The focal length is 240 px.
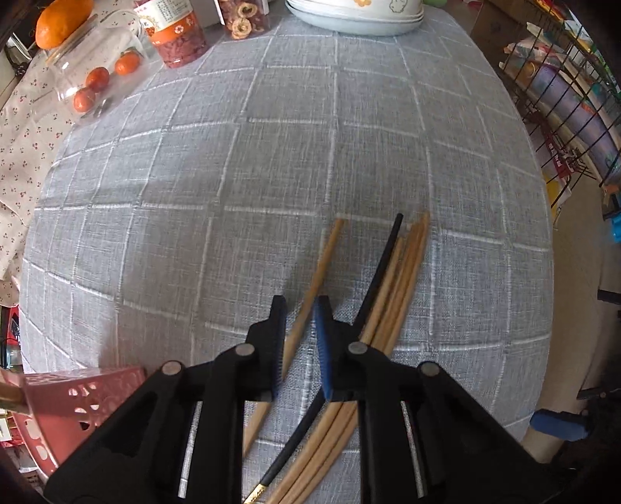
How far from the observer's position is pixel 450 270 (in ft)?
0.410

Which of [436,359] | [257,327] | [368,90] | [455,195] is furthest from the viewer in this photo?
[368,90]

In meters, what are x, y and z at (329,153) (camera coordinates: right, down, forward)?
(0.019, -0.059, 0.147)

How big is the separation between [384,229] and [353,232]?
0.061 feet

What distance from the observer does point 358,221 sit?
135 millimetres

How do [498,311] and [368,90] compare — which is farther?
[368,90]

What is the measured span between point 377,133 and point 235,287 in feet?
0.454

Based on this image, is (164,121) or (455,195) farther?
(164,121)

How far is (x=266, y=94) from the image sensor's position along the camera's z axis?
163 millimetres

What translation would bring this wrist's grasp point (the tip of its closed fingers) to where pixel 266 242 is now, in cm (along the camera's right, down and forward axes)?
(-1.9, -3.6, 0.5)

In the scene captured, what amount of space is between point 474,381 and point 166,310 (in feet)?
0.676

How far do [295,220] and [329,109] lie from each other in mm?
91

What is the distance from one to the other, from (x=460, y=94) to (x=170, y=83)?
294 millimetres

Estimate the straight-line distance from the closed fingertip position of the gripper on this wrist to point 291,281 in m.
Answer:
0.015

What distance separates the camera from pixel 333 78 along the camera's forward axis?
0.164m

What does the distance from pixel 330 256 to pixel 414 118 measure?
0.128m

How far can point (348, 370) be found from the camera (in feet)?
0.230

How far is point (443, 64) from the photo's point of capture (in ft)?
0.550

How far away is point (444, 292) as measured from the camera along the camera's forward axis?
4.81 inches

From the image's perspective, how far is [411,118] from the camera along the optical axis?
15.1 centimetres

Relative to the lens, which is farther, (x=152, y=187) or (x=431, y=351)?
(x=152, y=187)

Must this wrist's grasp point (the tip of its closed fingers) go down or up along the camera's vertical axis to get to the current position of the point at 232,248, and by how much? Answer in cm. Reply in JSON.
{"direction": "up", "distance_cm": 3.2}

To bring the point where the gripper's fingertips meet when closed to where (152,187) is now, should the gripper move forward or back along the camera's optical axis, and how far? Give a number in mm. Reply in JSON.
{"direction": "forward", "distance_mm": 20}

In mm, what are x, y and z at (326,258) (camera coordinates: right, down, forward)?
(15, 8, 131)

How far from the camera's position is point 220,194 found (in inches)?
5.71

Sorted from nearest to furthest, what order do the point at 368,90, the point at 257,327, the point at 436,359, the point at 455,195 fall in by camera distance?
1. the point at 257,327
2. the point at 436,359
3. the point at 455,195
4. the point at 368,90

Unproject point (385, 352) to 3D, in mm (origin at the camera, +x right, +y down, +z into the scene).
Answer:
(46, 58, 112)
